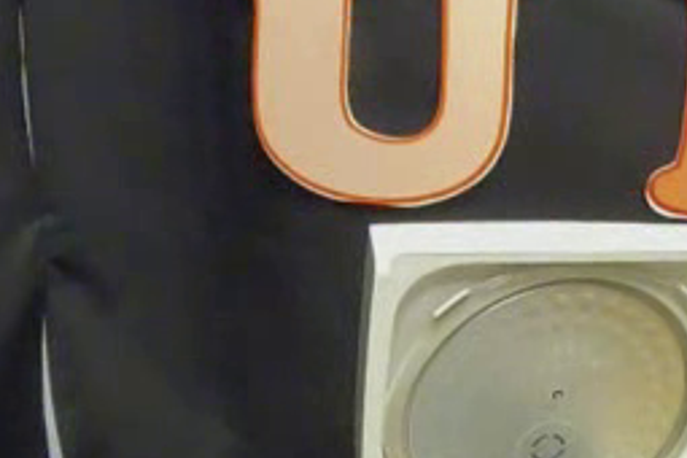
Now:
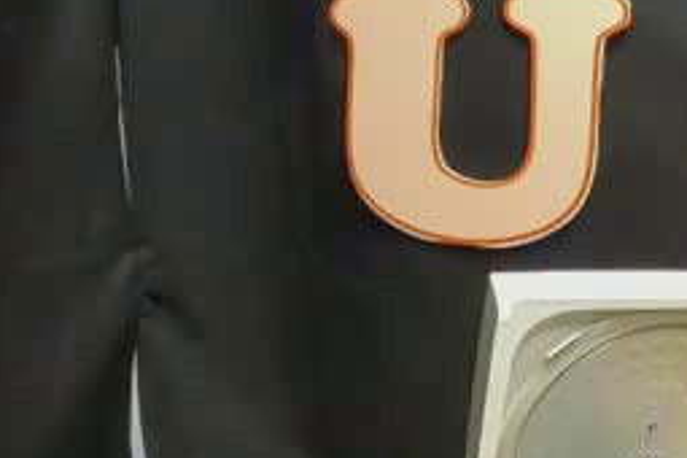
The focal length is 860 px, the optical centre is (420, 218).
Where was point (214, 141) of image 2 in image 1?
[118, 103]
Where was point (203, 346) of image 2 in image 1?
[114, 314]
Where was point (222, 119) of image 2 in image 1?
[126, 81]
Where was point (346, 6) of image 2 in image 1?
out of view
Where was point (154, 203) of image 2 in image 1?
[60, 169]
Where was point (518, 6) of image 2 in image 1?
out of view
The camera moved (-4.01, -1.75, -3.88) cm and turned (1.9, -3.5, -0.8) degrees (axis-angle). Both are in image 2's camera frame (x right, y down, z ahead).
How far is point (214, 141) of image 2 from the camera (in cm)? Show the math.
In image 1: (118, 103)
Lens distortion: too large to triangulate
Depth ~ 97.2 cm
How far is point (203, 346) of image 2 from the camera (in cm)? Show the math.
In image 1: (114, 314)
Lens distortion: too large to triangulate
Depth ~ 100.6 cm
